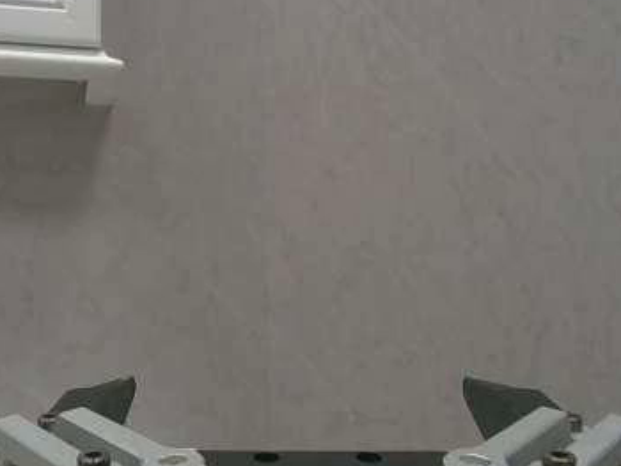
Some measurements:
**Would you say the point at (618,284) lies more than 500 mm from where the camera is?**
yes

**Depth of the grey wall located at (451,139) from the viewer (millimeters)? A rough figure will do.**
848 mm

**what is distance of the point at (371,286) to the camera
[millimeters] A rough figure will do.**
802 mm

